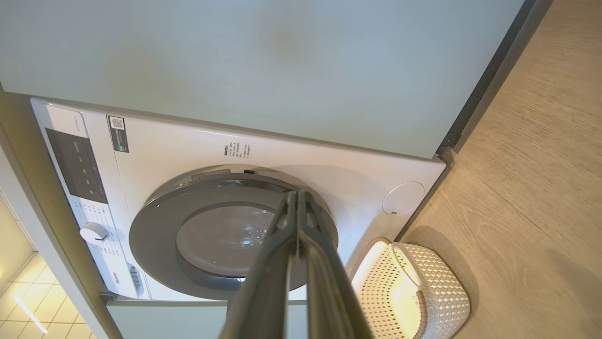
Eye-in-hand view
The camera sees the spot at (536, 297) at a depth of 14.1 inches.
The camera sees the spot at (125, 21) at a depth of 11.6 inches.
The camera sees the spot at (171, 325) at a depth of 30.7 inches.
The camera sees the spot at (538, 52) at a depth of 15.9 inches.
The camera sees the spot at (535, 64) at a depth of 16.1 inches.
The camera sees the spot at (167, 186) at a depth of 16.7 inches.
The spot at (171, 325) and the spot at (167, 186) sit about 25.8 inches from each other.
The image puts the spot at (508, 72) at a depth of 17.7 inches.
